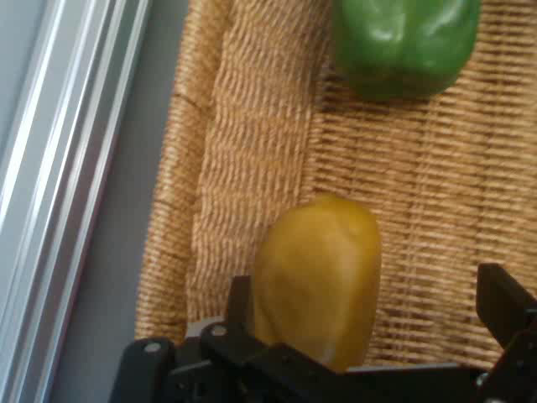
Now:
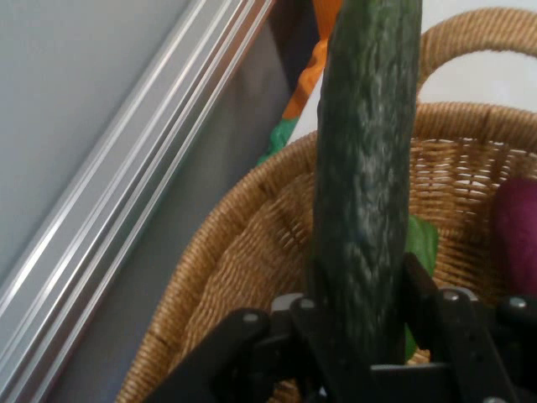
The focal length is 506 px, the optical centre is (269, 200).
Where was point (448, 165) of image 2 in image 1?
out of view
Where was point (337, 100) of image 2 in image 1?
out of view
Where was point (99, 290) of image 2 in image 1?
[109, 122]
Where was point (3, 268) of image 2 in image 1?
[4, 117]
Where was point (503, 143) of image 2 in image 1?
out of view
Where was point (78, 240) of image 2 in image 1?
[71, 72]
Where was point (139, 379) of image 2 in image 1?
[177, 142]
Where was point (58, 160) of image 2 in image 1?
out of view
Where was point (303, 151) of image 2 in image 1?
out of view
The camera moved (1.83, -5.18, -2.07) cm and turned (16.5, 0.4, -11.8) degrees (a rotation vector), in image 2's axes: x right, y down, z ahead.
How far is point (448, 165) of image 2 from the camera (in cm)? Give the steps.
In image 1: out of view, so can't triangulate
Depth by eye ≈ 28.9 cm
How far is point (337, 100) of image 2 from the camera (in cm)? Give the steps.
In image 1: out of view, so can't triangulate
Depth by eye ≈ 15.9 cm
